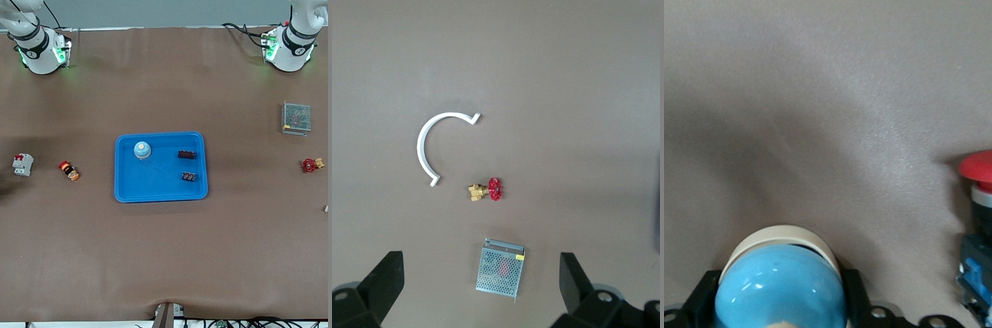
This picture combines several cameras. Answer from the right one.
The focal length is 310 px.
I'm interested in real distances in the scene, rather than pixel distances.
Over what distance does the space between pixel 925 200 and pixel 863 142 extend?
40 millimetres

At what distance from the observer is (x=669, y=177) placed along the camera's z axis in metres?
0.138

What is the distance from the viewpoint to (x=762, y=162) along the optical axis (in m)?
0.140

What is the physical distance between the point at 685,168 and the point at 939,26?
0.130m

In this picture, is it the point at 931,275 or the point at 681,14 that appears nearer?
the point at 681,14

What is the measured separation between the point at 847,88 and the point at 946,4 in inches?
2.15

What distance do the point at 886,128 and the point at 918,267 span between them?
0.069 m

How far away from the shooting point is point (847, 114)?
0.140m

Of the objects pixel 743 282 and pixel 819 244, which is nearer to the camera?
pixel 743 282

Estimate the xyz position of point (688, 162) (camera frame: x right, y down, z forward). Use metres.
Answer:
(-0.065, -0.001, 0.138)

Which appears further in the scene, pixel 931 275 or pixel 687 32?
pixel 931 275

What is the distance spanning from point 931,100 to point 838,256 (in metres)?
0.084

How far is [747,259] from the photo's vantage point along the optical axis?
125mm

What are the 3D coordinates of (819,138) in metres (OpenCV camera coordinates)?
(-0.004, -0.012, 0.141)

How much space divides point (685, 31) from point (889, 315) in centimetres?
14.3

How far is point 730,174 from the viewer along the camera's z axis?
0.140 metres

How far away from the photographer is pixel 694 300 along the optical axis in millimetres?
120

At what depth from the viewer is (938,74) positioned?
14.1 centimetres

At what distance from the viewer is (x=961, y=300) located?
156 millimetres

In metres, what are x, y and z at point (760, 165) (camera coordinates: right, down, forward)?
(-0.031, 0.001, 0.141)

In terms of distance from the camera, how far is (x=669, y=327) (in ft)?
0.327
